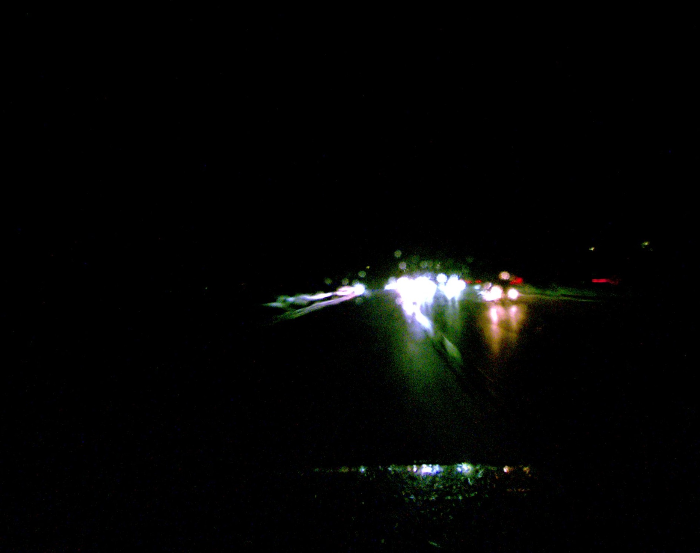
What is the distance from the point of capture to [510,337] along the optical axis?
375 inches

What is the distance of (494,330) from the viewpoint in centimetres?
1074

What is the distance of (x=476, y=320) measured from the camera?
1380cm

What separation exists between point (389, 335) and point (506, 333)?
11.9 ft

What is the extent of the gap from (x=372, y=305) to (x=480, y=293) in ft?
27.0

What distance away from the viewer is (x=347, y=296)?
29.3 metres

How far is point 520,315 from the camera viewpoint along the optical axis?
584 inches

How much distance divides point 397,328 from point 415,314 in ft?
18.6

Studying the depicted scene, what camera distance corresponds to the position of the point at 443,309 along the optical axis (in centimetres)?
1995

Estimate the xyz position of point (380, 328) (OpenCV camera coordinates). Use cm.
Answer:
(114, 191, 1254)

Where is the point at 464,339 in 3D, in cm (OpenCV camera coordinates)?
(321, 178, 930)

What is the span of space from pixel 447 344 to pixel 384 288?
2750 inches

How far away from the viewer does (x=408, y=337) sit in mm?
10136

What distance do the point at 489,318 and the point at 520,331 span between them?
14.0 ft

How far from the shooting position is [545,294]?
96.7 feet

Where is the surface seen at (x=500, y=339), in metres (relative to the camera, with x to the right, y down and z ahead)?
(4.21, 1.76, 9.17)

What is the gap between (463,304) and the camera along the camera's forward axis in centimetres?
2337

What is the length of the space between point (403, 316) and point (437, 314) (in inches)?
78.9
